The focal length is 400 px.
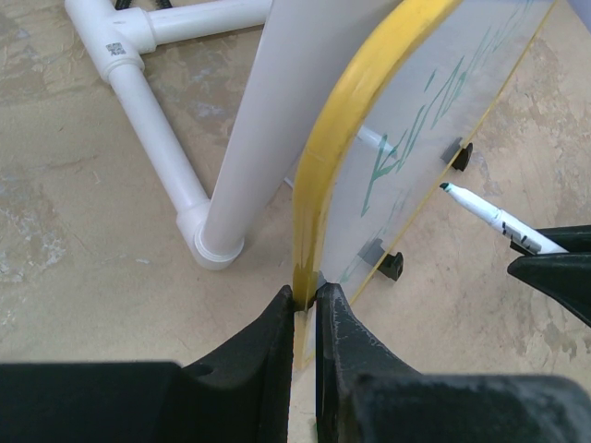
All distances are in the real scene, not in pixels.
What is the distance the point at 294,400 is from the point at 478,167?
1.333 ft

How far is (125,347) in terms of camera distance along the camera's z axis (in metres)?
0.288

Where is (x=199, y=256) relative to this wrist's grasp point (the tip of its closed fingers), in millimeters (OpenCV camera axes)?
(-74, -1, 141)

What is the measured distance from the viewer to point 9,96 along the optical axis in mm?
313

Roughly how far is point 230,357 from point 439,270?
1.083ft

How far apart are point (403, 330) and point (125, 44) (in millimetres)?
322

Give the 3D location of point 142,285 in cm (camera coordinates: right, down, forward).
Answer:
(-11.1, 4.7, 30.1)

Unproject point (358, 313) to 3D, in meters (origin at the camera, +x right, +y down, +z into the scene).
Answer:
(0.055, 0.079, 0.339)

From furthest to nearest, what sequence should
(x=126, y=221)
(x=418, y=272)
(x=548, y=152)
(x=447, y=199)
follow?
(x=548, y=152), (x=447, y=199), (x=418, y=272), (x=126, y=221)

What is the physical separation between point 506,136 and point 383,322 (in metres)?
0.275

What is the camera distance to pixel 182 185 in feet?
0.964

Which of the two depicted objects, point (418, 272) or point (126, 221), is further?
point (418, 272)

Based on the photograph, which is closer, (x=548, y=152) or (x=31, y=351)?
(x=31, y=351)

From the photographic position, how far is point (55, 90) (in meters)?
0.323

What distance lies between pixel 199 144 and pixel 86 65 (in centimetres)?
10.7

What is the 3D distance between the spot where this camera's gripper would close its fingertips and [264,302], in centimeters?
18.0

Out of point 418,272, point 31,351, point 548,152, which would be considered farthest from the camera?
point 548,152

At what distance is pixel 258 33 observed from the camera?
1.287 ft

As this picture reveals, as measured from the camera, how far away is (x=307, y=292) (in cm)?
12.0

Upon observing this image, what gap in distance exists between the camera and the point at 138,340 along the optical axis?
291mm

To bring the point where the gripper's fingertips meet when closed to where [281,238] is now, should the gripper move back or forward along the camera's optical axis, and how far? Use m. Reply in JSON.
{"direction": "forward", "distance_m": 0.190}

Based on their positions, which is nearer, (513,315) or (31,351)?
(31,351)

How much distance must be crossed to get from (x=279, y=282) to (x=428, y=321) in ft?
0.475

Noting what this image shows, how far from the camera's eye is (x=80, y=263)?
295 millimetres

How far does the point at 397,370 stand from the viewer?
2.83 inches

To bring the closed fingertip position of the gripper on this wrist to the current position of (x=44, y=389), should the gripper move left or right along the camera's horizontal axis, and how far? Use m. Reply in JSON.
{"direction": "left", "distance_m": 0.028}

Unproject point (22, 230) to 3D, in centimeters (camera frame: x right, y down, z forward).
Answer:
(-18.8, 0.6, 29.2)
